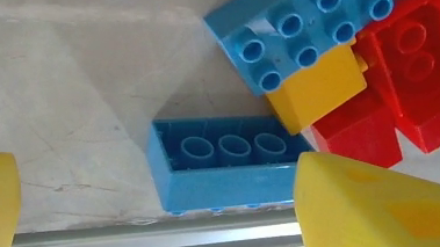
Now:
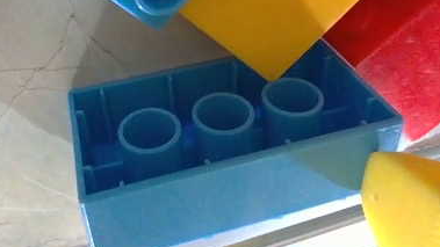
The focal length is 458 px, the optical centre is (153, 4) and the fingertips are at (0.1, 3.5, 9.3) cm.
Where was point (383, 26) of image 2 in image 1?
[343, 122]
